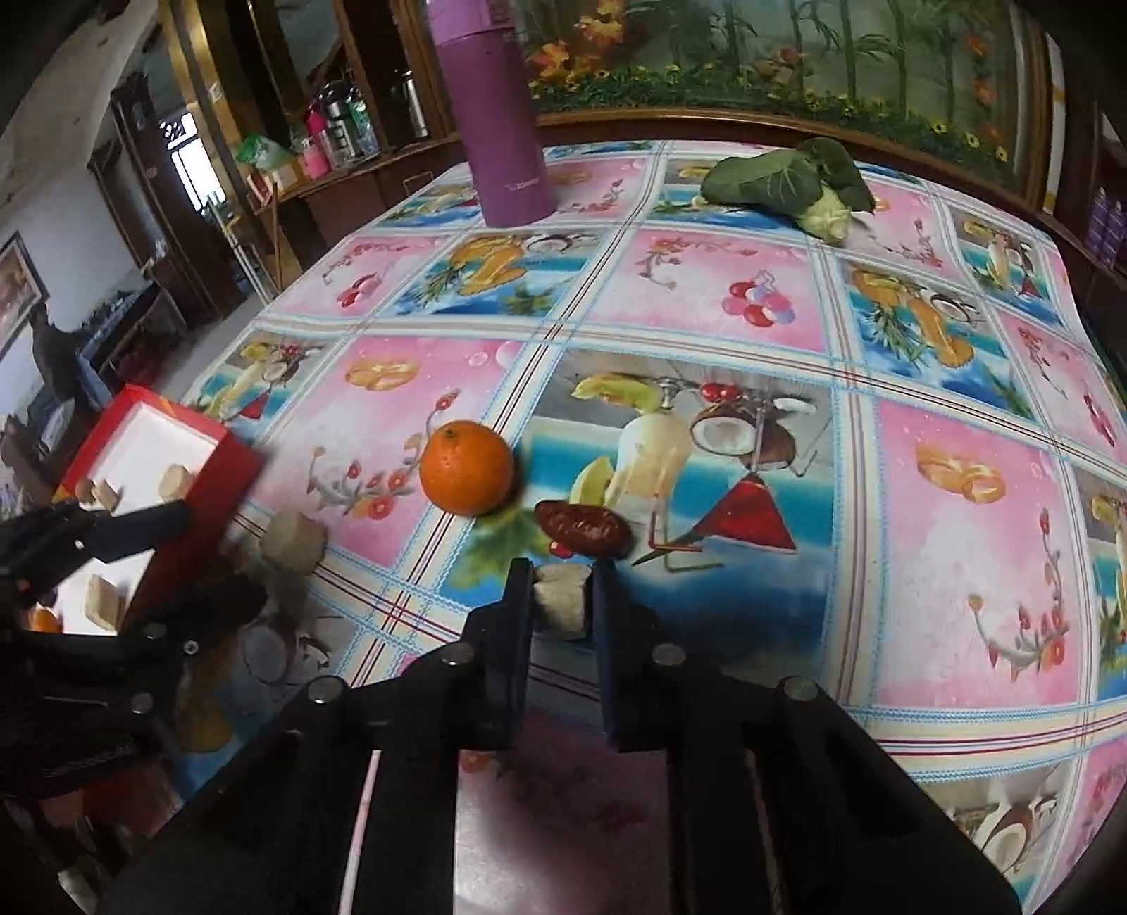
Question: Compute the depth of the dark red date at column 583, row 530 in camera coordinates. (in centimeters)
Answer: About 13.3 centimeters.

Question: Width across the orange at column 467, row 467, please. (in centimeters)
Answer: About 3.4 centimeters.

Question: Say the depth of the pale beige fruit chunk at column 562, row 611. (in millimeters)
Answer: About 109 millimeters.

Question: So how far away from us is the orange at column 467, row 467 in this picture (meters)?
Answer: About 0.137 meters.

